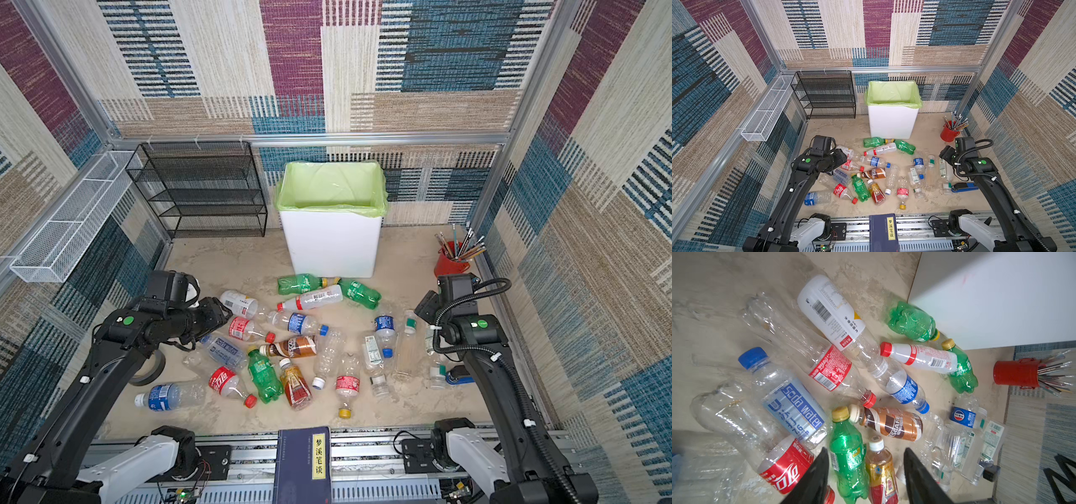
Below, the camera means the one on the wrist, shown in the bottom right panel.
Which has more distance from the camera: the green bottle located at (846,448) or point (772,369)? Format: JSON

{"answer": "green bottle located at (846,448)"}

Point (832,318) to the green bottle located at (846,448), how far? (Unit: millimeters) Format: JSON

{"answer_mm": 198}

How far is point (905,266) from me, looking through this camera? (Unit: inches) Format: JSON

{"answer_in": 14.1}

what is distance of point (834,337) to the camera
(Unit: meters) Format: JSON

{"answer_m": 0.228}

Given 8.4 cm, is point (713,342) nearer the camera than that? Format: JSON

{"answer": false}

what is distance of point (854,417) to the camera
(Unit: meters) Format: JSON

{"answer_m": 0.268}

